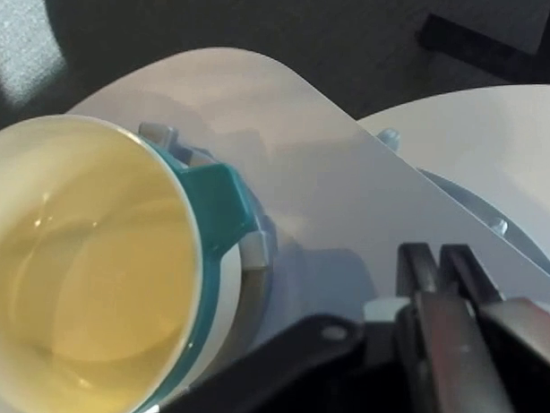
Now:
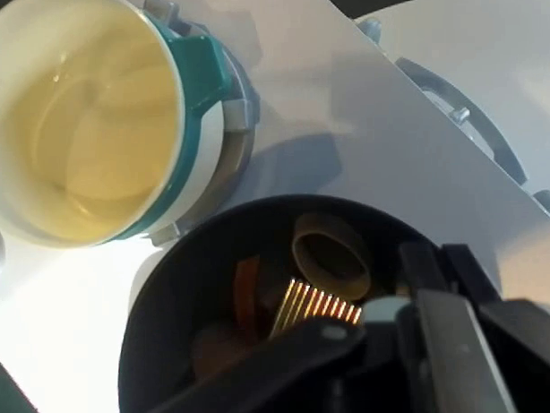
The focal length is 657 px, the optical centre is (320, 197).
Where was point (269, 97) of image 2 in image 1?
[285, 224]
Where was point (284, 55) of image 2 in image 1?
[300, 176]
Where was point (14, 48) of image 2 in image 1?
out of view
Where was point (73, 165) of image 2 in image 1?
[59, 322]
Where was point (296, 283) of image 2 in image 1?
out of view
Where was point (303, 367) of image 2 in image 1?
on the gripper
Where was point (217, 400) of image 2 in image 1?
on the gripper
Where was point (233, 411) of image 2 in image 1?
on the gripper
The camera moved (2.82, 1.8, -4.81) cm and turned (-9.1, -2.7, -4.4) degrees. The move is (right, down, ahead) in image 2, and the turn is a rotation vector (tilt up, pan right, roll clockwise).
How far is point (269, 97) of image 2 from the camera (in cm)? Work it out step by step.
In image 1: (285, 224)
Lens distortion: small
With the camera's turn undone = (285, 224) rotated by (9.1, 2.7, 4.4) degrees = (318, 118)
Parallax in x = 318 - 269 = 49 px
Pixels from centre = 318 - 320 = -2 px
Depth = (focal length * move right - pixels from centre * move ahead) / parallax = (657 * 2.82 - (-2) * (-4.81)) / 49 = (1852.74 - 9.62) / 49 = 1843.12 / 49 = 37.6 cm
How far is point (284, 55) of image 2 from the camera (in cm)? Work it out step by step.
In image 1: (300, 176)
Lens distortion: small
With the camera's turn undone = (300, 176) rotated by (9.1, 2.7, 4.4) degrees = (337, 70)
Parallax in x = 337 - 284 = 53 px
Pixels from centre = 337 - 320 = 17 px
Depth = (focal length * move right - pixels from centre * move ahead) / parallax = (657 * 2.82 - 17 * (-4.81)) / 53 = (1852.74 - (-81.77)) / 53 = 1934.51 / 53 = 36.5 cm
